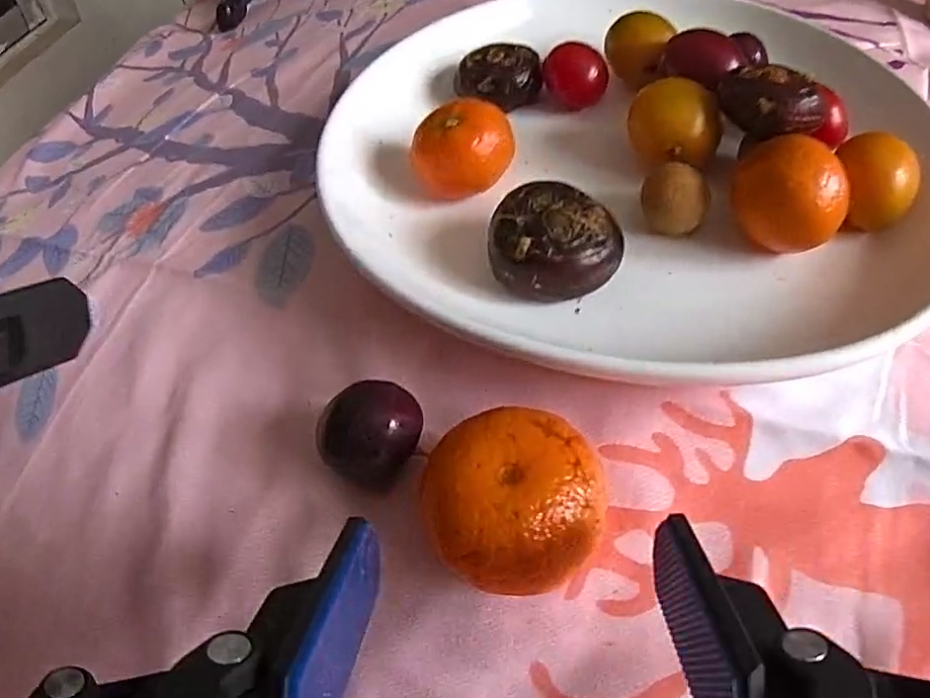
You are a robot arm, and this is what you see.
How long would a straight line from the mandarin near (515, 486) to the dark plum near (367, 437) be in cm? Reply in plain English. Estimated: 4.4 centimeters.
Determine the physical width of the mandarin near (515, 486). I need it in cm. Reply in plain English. That'd be about 4.2 centimeters.
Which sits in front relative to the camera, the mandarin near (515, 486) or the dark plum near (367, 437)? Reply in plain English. That would be the mandarin.
